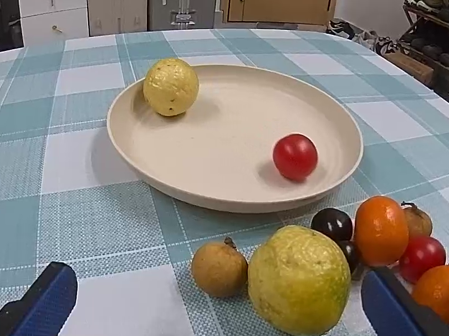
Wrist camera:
### What's the red tomato at (296, 156)'s width? Measure in mm.
36 mm

### How far off is the cream plate at (210, 158) from the brown round fruit at (219, 268)? Measure in mm.
131 mm

### How far away does the red tomato at (296, 156) sit from the point where this was shot? Measure in mm.
272 mm

